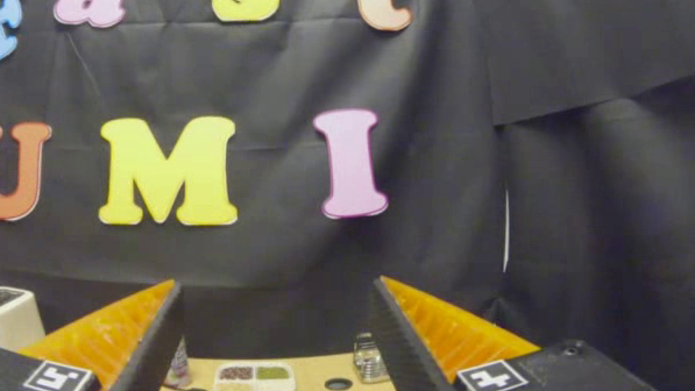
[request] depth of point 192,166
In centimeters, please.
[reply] 86.4 cm
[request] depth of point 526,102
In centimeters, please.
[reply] 86.1 cm
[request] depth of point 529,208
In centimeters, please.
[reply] 88.6 cm
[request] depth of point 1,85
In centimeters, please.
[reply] 66.5 cm
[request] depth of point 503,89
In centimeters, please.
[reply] 94.1 cm
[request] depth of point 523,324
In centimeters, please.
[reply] 87.5 cm
